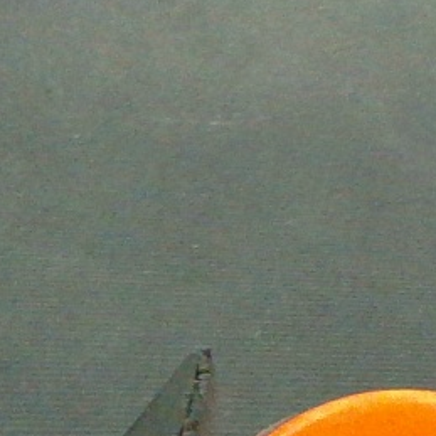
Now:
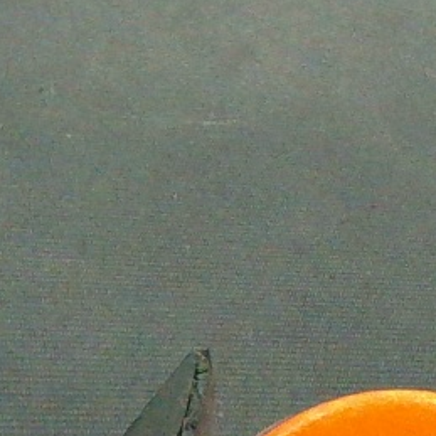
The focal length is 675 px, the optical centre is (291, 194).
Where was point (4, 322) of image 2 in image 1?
[13, 321]
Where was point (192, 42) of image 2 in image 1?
[199, 43]
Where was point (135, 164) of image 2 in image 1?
[142, 164]
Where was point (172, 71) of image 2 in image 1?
[179, 72]
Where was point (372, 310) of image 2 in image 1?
[379, 309]
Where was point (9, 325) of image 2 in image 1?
[18, 324]
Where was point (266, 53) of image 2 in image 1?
[272, 53]
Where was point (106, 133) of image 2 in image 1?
[114, 133]
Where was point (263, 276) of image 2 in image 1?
[270, 276]
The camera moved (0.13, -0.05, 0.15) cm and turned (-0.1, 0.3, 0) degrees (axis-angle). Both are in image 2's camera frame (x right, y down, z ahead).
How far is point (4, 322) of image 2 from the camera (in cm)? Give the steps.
Match in image 1: (13, 321)
Lens distortion: small
Corrected for the turn = (13, 321) rotated by (0.1, -0.3, 0) degrees = (9, 320)
Disparity in x = 9 − 4 = 5 px, too small to triangulate
Estimated depth ≈ 27.1 cm
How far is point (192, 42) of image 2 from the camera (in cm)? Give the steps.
Match in image 1: (199, 43)
Lens distortion: small
Corrected for the turn = (199, 43) rotated by (0.1, -0.3, 0) degrees = (195, 42)
Disparity in x = 195 − 192 = 3 px, too small to triangulate
Estimated depth ≈ 39.8 cm
